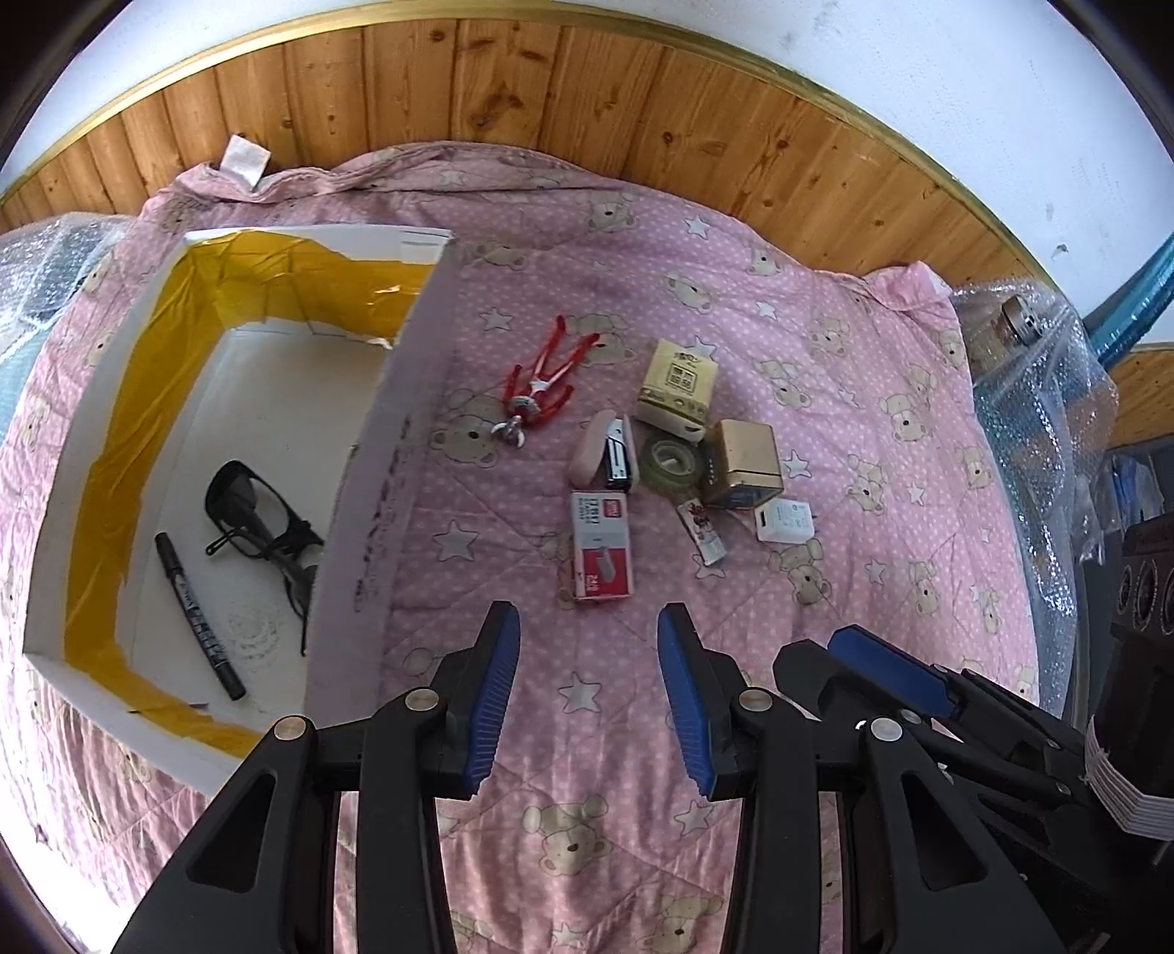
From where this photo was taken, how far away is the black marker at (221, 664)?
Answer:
The black marker at (221, 664) is at a depth of 20.6 cm.
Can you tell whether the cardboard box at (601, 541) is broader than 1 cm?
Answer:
yes
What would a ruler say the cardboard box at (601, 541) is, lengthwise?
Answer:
Judging from the image, the cardboard box at (601, 541) is about 6.9 cm long.
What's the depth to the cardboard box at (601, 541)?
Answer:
The cardboard box at (601, 541) sits 28.6 cm from the camera.
